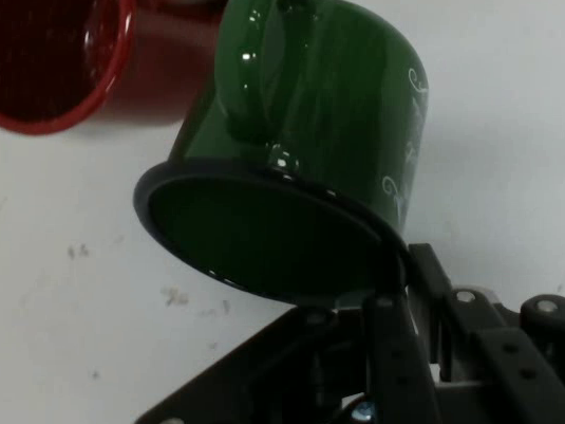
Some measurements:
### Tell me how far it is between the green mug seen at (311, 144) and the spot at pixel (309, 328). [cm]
5.2

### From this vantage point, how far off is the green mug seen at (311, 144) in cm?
16.9

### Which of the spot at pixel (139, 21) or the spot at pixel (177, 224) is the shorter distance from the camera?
spot at pixel (177, 224)

